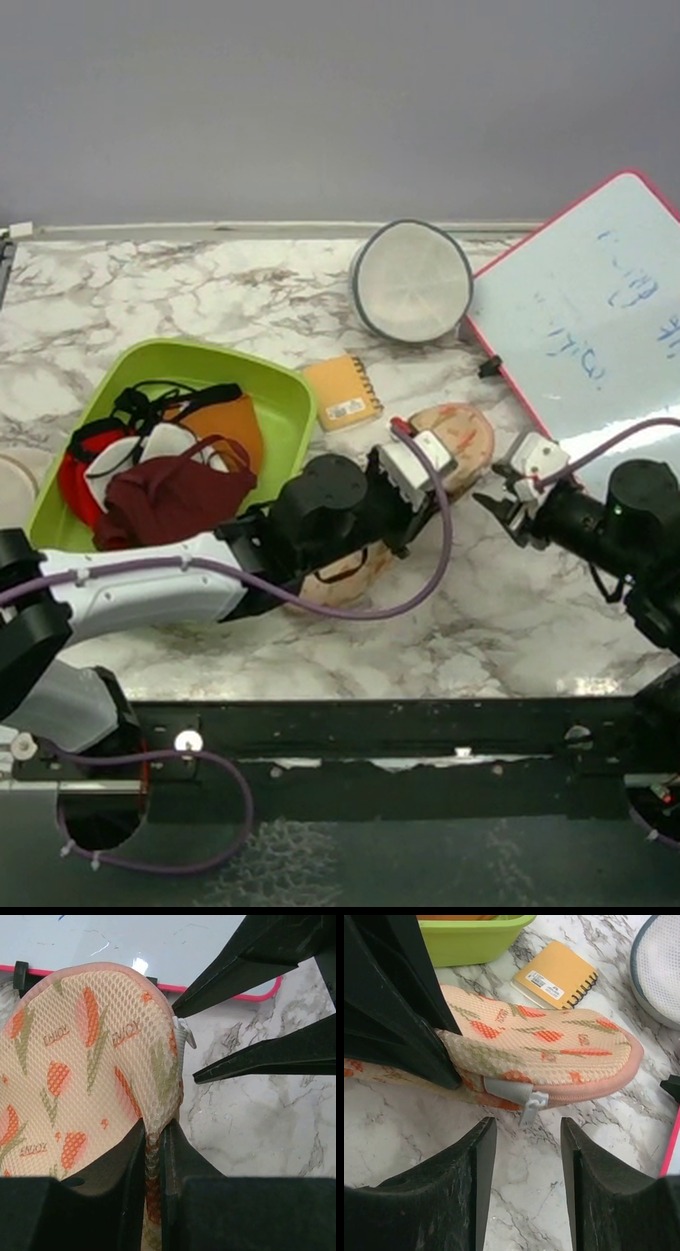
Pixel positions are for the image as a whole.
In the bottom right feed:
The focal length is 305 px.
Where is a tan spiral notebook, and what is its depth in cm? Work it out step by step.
Pixel: (557, 978)
Edge pixels: (531, 960), (581, 999)
Span in the image = √((581 - 531)² + (999 - 960)²) = 63 px
True span ≈ 8.4 cm
Depth = focal length × true span / span in the image = 305 × 8.4 / 63 = 40.7 cm
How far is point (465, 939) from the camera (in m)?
0.306
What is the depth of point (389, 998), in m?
0.106
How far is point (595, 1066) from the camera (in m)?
0.146
